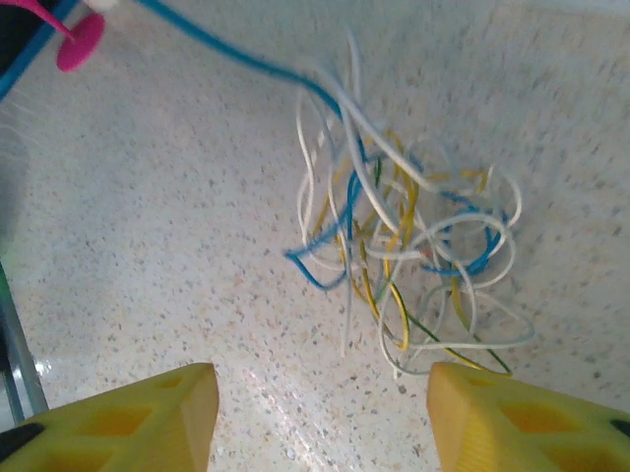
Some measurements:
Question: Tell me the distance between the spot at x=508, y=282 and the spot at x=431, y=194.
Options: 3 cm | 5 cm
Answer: 5 cm

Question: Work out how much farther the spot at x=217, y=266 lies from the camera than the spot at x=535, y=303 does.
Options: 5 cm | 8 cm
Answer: 8 cm

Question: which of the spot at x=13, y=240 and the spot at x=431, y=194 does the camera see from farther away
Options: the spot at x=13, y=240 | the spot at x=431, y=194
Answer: the spot at x=13, y=240

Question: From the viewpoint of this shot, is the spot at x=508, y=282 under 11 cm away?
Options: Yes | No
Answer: No

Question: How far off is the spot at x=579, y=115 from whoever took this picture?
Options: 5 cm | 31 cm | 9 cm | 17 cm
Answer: 17 cm

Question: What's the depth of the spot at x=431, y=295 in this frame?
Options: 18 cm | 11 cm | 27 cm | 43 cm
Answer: 18 cm

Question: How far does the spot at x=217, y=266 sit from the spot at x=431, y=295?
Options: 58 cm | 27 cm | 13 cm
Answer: 13 cm

